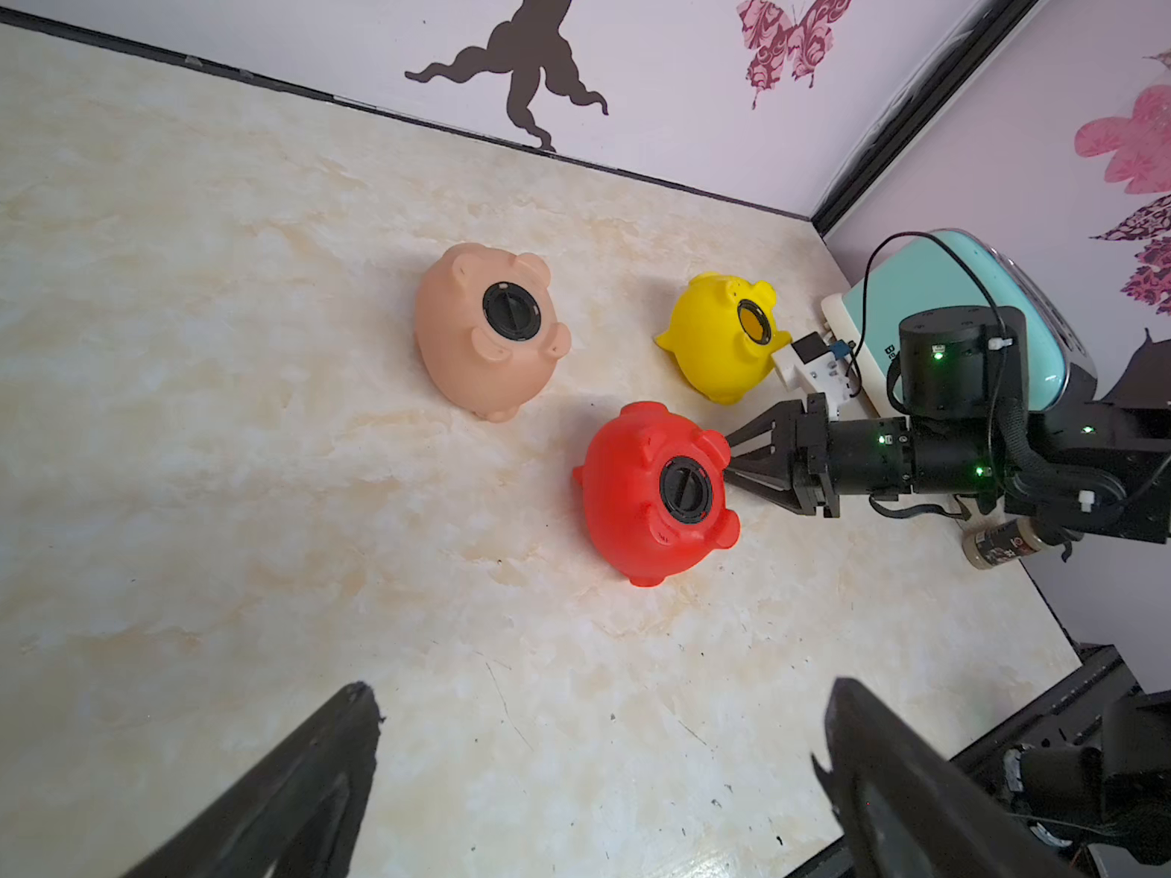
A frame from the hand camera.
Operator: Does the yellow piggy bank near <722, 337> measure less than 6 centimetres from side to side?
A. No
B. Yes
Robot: A
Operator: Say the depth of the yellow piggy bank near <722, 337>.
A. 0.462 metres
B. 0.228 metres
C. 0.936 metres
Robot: A
